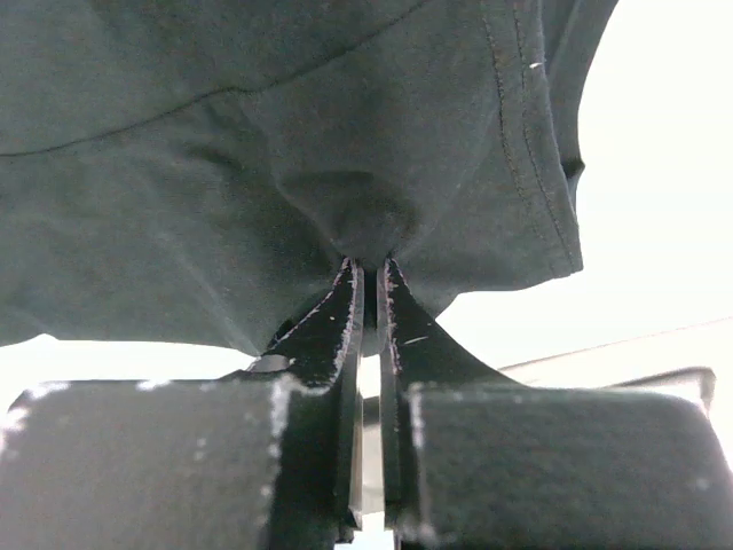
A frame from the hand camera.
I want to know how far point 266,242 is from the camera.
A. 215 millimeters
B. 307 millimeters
A

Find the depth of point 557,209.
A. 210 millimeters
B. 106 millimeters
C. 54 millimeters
A

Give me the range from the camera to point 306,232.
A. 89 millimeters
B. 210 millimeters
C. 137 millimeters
B

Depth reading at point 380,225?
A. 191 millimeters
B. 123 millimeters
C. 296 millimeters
A

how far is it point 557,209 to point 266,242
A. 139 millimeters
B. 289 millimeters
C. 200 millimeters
A

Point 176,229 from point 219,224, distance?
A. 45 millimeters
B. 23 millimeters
B

